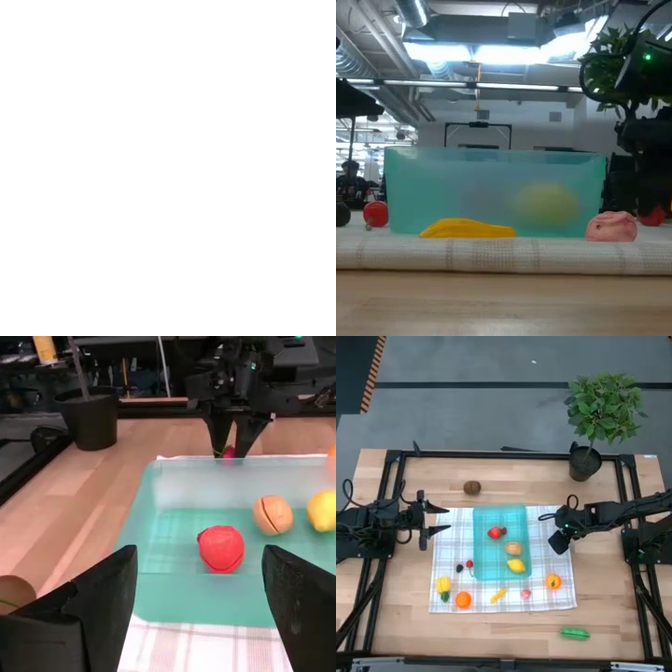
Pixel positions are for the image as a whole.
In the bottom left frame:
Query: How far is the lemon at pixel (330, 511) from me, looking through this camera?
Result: 31.1 cm
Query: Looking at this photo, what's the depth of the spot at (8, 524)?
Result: 40.6 cm
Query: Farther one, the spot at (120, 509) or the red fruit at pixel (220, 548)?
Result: The spot at (120, 509)
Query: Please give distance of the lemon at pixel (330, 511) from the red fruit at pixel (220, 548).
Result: 13.2 cm
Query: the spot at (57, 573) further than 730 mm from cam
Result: No
